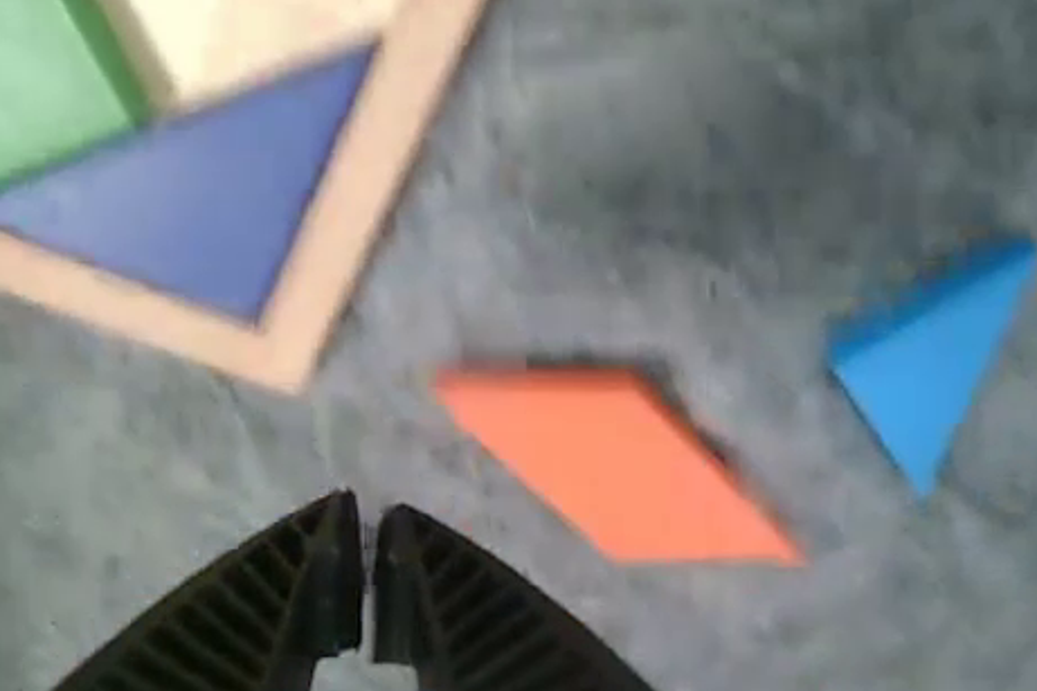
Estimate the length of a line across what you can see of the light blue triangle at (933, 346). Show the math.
True span ≈ 2.2 cm
Opposite edges: (861, 312), (987, 372)
Span in pixels = √((987 - 861)² + (372 - 312)²) = 140 px
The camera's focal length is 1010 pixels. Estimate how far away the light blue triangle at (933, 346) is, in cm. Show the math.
Depth = focal length × true span / span in pixels = 1010 × 2.2 / 140 = 15.9 cm
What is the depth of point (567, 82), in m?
0.151
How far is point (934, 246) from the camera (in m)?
0.162
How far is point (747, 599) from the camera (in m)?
0.200
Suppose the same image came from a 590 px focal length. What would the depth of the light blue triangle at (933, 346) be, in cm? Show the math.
Depth = focal length × true span / span in pixels = 590 × 2.2 / 140 = 9.3 cm
